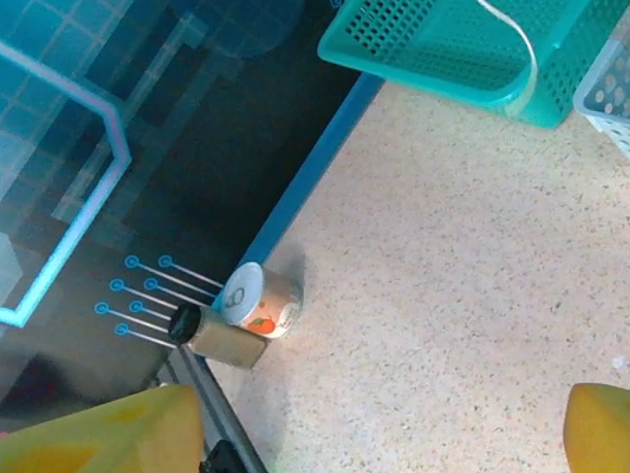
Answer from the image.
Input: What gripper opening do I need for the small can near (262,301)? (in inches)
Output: 2.6 inches.
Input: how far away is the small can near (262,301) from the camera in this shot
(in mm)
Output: 597 millimeters.
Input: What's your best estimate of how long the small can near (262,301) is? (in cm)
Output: 9.4 centimeters.
